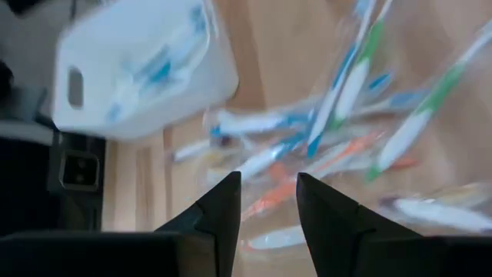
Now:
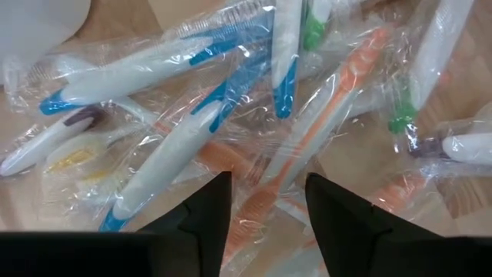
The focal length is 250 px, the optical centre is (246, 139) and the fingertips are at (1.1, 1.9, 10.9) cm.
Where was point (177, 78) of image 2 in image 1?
[267, 132]
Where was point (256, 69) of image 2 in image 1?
[304, 134]
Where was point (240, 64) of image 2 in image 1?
[298, 131]
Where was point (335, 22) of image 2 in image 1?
[350, 121]
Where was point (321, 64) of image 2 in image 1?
[338, 139]
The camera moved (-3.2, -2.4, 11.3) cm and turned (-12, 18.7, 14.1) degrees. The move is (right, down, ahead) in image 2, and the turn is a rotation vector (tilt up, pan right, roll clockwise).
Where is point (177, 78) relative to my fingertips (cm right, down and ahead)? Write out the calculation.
Match in image 1: (267, 132)
Lens distortion: small
Without the rotation = (267, 132) rotated by (12, -18.7, -14.1) degrees = (175, 83)
Disparity in y = 83 − 78 = 5 px, too small to triangulate
Estimated depth ≈ 12.2 cm
Right of the camera = (x − centre x) × depth ÷ focal length = (177 − 246) × 12.2 ÷ 250 = -3.4 cm
Down from the camera = (y − centre y) × depth ÷ focal length = (78 − 139) × 12.2 ÷ 250 = -3.0 cm
From the fingertips = (right, down, depth) − fingertips = (-3.4, -3.0, 12.2) − (1.1, 1.9, 10.9) = (-4.5, -4.9, 1.3) cm
Between the fingers? no
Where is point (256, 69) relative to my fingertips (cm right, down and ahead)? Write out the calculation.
Match in image 1: (304, 134)
Lens distortion: small
Without the rotation = (304, 134) rotated by (12, -18.7, -14.1) degrees = (213, 77)
Disparity in x = 213 − 256 = -43 px
Pixels from centre = 213 − 246 = -33 px
Depth = (focal length × move right − pixels from centre × move ahead) ÷ disparity = (250 × (-3.2) − (-33) × 11.3) ÷ (-43) = (-800 − (-372.9)) ÷ (-43) = -427.1 ÷ (-43) = 9.9 cm
Right of the camera = (x − centre x) × depth ÷ focal length = (256 − 246) × 9.9 ÷ 250 = 0.4 cm
Down from the camera = (y − centre y) × depth ÷ focal length = (69 − 139) × 9.9 ÷ 250 = -2.8 cm
From the fingertips = (right, down, depth) − fingertips = (0.4, -2.8, 9.9) − (1.1, 1.9, 10.9) = (-0.7, -4.7, -1.0) cm
Between the fingers? no
